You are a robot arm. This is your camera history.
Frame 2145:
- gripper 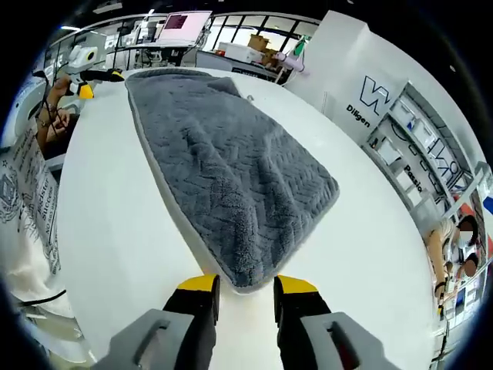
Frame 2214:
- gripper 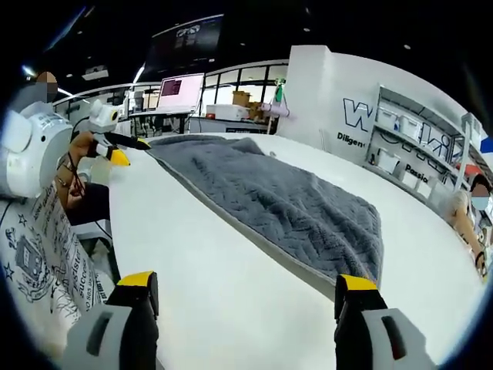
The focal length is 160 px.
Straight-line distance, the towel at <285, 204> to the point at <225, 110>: 248.5 centimetres.
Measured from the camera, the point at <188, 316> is 9.7 centimetres away.
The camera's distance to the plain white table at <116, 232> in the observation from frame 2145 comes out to 12.0 centimetres.
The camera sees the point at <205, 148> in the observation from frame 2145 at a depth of 20.5 centimetres.
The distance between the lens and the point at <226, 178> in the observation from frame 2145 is 18.5 centimetres.
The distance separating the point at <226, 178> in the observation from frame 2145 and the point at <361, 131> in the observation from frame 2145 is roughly 298.8 centimetres.
